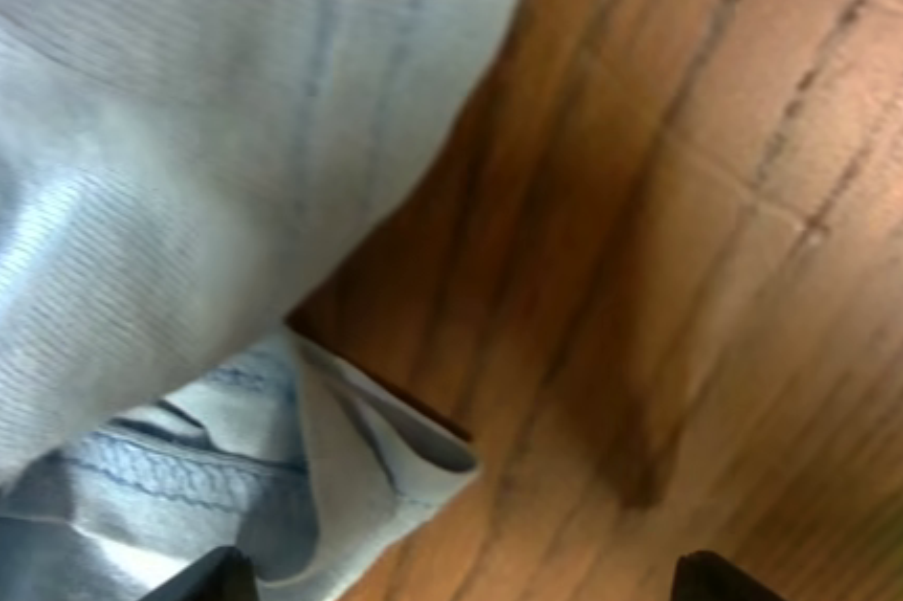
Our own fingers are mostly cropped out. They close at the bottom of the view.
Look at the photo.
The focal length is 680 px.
What is the Euclidean distance from the gripper fingertips to the cloth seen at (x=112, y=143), in centimetres?
Answer:
The cloth lies roughly 7.0 cm from the fingertips.
